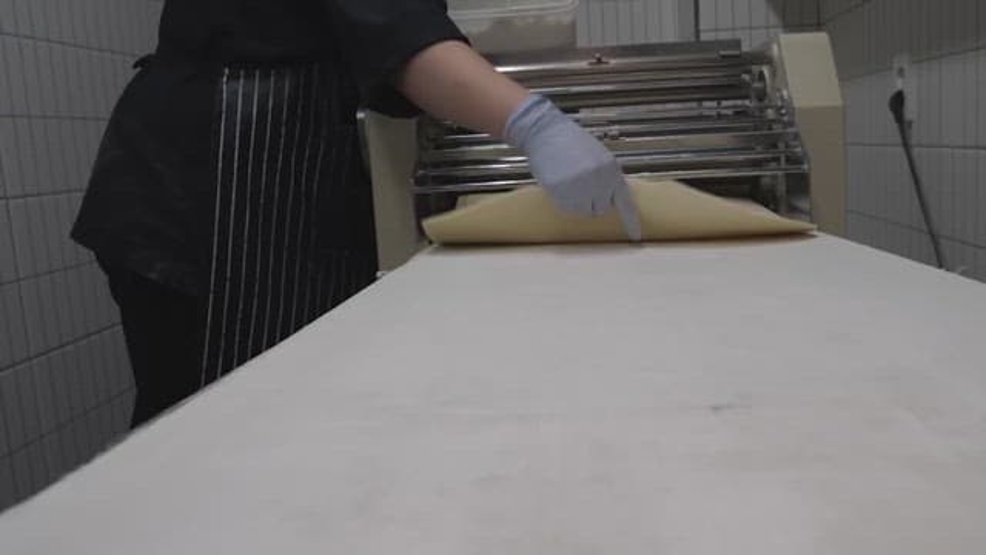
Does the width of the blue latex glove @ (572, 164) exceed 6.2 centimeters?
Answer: Yes
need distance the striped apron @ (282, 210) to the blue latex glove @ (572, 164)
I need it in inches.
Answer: About 14.7 inches
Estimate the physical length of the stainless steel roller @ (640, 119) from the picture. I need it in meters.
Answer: About 0.483 meters
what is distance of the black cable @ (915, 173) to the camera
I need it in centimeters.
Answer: About 205.8 centimeters
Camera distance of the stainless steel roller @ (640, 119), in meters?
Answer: About 1.817 meters
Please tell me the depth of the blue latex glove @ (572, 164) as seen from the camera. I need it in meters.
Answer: About 1.572 meters
